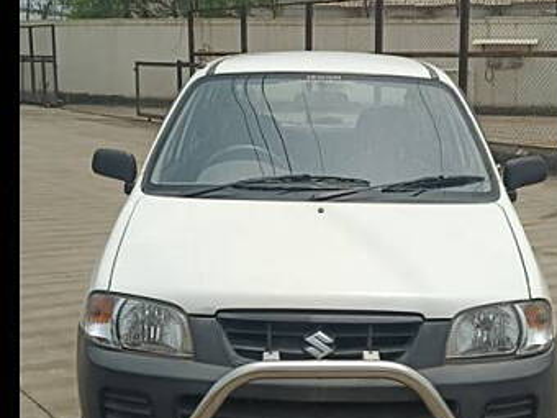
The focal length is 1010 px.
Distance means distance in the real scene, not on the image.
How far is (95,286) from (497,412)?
146 centimetres

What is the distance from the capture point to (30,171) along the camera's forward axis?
49.6 feet

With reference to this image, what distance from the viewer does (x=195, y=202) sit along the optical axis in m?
4.06

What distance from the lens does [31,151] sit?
18.0 meters

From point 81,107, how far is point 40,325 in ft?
76.7

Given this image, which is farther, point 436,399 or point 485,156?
point 485,156

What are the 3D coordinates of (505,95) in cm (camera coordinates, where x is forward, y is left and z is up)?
(2147, -483, 241)

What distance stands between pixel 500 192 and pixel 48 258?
17.3 feet

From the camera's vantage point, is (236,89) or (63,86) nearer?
(236,89)

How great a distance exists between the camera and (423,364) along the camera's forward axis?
3.30 meters

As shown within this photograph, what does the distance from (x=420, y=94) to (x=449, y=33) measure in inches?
713

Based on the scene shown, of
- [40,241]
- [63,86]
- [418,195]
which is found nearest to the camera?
[418,195]

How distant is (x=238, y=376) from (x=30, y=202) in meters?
9.19

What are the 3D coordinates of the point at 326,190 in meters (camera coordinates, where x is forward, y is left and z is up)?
(4.12, -0.20, 0.07)

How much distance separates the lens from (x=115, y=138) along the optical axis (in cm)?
1998

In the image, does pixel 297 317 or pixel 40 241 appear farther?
pixel 40 241

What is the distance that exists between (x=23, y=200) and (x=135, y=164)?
769 cm

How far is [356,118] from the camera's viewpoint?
15.1 feet

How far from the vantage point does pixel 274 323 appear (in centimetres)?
332

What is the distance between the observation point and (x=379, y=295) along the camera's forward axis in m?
3.34

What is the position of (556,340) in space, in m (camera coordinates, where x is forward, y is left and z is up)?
(3.59, -1.00, -0.47)

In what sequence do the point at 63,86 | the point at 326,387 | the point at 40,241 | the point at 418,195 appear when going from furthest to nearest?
the point at 63,86, the point at 40,241, the point at 418,195, the point at 326,387

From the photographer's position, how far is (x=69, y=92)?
103ft
